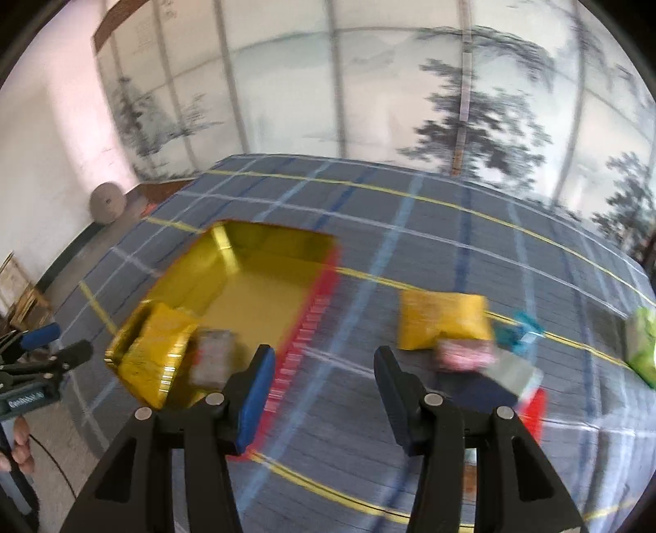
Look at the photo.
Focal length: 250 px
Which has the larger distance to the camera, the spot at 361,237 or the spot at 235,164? spot at 235,164
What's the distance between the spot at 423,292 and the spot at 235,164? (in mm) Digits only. 593
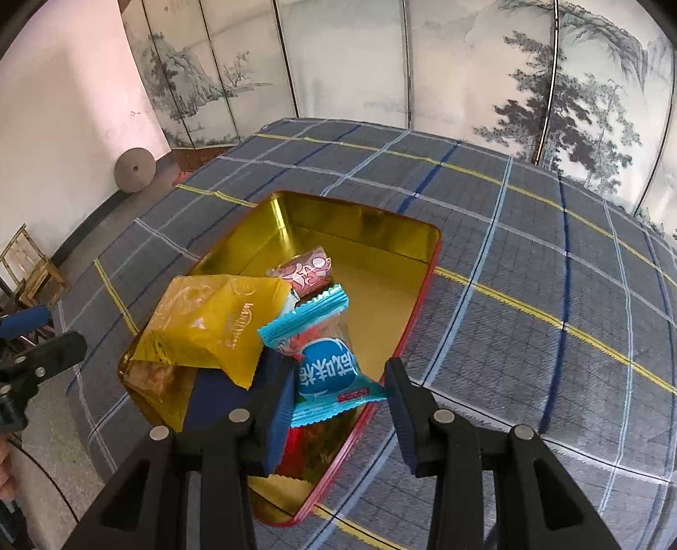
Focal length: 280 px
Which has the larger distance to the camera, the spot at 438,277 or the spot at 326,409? spot at 438,277
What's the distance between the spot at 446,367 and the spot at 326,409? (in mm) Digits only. 116
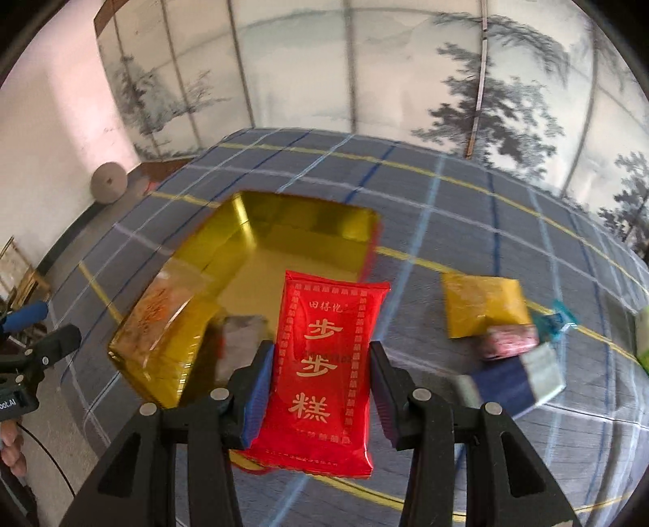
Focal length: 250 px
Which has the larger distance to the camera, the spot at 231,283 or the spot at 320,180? spot at 320,180
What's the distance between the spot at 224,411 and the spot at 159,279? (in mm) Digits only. 156
